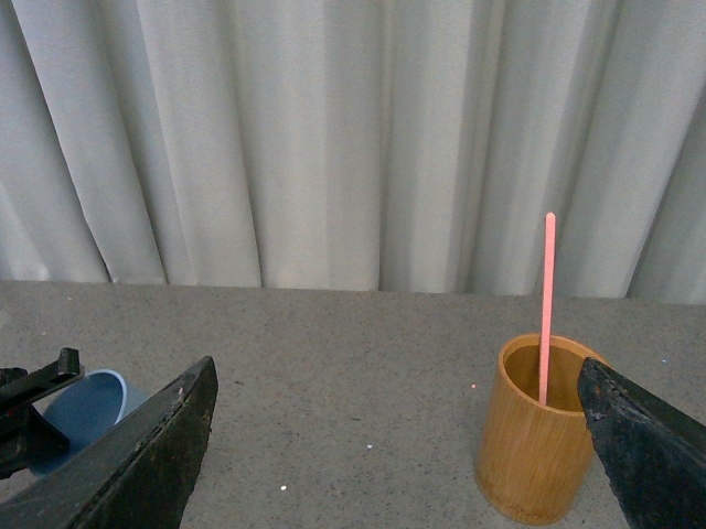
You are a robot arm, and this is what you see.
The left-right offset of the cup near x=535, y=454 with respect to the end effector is 12 centimetres to the right.
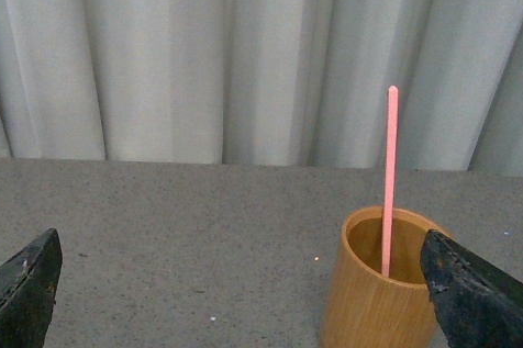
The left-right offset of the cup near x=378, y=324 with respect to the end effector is 12 centimetres to the right.
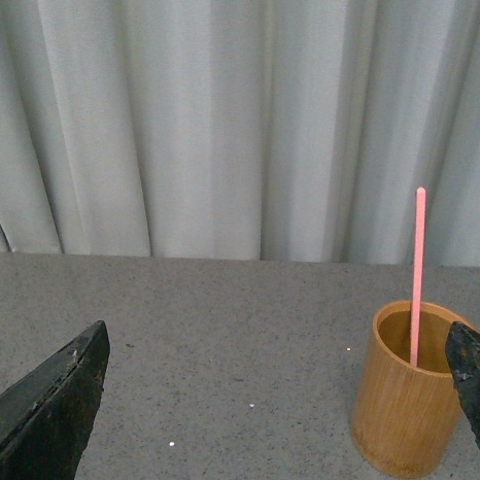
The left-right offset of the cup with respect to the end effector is 12 centimetres to the right.
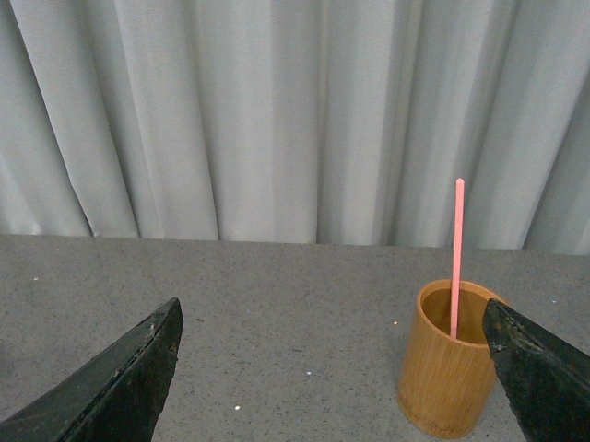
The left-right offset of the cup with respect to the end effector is 12 centimetres to the right.
